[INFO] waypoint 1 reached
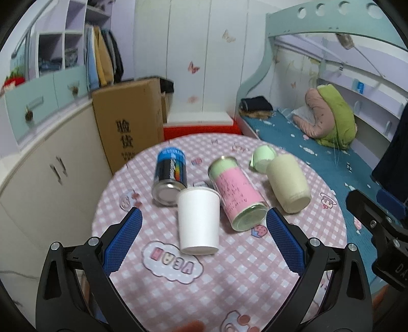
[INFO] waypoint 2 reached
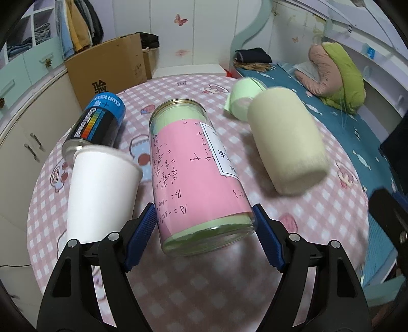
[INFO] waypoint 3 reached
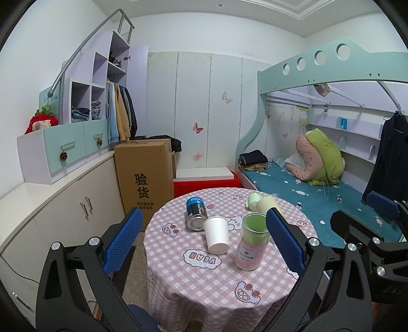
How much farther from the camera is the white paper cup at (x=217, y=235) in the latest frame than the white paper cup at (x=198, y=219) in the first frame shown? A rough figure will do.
161 mm
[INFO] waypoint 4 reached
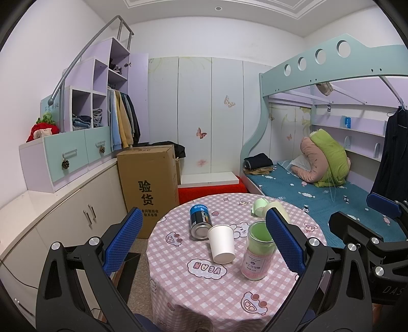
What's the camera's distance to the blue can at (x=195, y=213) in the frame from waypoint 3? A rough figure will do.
438 mm
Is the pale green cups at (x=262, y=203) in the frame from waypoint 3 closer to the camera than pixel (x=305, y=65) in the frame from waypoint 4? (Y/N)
Y
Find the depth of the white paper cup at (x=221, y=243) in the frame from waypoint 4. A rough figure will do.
339 mm
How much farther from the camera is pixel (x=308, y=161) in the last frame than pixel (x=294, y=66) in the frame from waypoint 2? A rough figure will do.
377 mm
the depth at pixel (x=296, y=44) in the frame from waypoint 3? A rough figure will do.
1584 mm
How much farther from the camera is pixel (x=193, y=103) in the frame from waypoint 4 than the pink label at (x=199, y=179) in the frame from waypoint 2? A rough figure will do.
1631 mm
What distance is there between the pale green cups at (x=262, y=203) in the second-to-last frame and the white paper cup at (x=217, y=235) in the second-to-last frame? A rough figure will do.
204 mm
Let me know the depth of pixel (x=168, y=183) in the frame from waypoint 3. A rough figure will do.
1243 mm
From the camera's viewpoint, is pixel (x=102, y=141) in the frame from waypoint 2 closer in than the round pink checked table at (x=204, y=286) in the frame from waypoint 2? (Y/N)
N
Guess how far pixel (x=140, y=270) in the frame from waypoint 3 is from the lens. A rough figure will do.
909 mm
